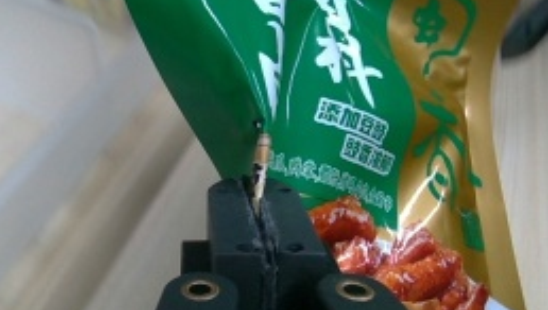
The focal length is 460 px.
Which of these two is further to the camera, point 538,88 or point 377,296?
point 538,88

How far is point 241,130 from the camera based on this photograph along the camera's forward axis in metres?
0.120

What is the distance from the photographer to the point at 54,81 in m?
0.207

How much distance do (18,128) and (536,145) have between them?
255 millimetres

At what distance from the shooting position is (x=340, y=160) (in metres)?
0.132

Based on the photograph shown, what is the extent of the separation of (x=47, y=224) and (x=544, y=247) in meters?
0.208

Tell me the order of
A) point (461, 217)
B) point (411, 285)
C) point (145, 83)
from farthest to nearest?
point (145, 83) > point (461, 217) > point (411, 285)

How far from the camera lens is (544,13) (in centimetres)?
23.1

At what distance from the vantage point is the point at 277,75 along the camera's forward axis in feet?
0.384

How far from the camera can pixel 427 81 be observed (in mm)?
146

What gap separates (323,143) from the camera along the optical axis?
129mm

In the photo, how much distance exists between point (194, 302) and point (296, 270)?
20mm

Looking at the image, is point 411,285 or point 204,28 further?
point 411,285

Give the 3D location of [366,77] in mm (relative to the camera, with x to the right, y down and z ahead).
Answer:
(25, -21, 133)

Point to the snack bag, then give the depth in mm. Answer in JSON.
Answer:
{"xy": [332, 92], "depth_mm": 127}

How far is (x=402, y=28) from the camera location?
0.151 meters

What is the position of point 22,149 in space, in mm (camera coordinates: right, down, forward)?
(-104, -3, 179)

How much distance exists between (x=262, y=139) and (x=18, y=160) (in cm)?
11.7
